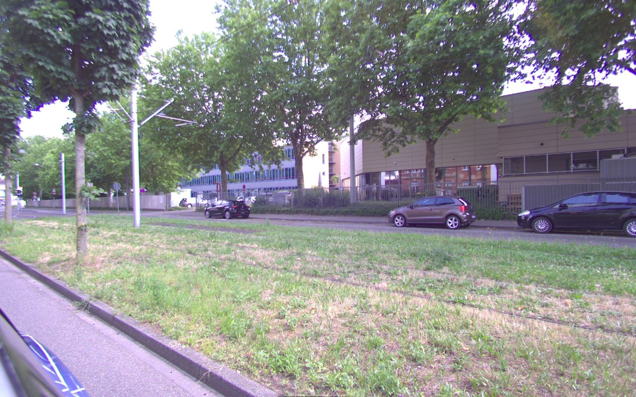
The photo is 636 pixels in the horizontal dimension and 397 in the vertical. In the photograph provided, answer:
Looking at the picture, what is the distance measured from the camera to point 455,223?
14.0m

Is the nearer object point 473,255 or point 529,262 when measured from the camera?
point 529,262

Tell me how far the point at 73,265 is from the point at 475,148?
25.3 metres

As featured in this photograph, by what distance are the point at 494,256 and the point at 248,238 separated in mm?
7281

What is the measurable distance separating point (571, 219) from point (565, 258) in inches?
242

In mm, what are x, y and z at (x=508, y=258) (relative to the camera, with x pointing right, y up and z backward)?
(3694, -1132, -6255)

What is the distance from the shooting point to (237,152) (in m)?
34.6

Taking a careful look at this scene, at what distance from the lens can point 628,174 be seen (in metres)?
13.9

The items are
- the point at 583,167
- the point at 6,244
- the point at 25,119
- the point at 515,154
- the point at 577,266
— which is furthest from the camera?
the point at 583,167

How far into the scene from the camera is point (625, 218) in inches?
415

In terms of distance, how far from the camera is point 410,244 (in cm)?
910

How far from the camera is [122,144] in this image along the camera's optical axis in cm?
3922

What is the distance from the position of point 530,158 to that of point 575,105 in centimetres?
1150

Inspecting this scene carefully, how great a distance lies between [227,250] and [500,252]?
22.2 feet

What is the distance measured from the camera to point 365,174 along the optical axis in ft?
102

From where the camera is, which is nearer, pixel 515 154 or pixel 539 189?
pixel 539 189

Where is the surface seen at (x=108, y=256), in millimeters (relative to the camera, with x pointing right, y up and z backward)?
(-4937, -1401, -7984)

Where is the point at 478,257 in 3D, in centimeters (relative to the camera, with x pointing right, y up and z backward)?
(341, -122, -682)

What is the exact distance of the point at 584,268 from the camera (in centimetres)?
572

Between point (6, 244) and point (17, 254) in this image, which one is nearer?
point (17, 254)

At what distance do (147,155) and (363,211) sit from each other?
34486 millimetres

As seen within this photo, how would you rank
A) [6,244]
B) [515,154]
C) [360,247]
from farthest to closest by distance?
[515,154], [6,244], [360,247]

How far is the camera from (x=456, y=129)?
2540cm
